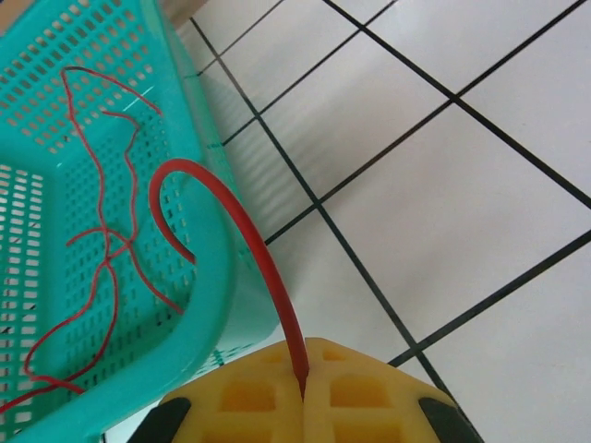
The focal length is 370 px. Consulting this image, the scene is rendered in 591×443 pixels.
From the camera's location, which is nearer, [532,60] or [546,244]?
[546,244]

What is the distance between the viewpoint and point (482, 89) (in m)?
0.203

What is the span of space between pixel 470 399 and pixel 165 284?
0.196 m

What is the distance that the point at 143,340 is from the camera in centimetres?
24.5

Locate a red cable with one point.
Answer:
(242, 217)

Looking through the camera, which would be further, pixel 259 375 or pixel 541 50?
pixel 541 50

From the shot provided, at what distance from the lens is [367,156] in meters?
0.221

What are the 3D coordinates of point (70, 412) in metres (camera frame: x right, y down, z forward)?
(-0.068, 0.056, 0.109)

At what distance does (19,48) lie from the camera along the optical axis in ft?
1.023

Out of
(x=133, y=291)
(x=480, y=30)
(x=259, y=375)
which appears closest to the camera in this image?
(x=259, y=375)

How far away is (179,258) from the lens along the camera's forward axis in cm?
25.7

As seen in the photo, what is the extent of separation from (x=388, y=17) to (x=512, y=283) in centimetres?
20.1

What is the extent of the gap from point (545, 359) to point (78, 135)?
42.2 centimetres

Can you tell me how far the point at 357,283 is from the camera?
19.4 centimetres

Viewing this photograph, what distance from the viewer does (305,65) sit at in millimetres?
277

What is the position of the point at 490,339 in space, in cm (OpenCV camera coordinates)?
(8.5, 5.0, 15.7)

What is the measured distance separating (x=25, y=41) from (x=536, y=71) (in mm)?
385

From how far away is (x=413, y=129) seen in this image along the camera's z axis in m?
0.215
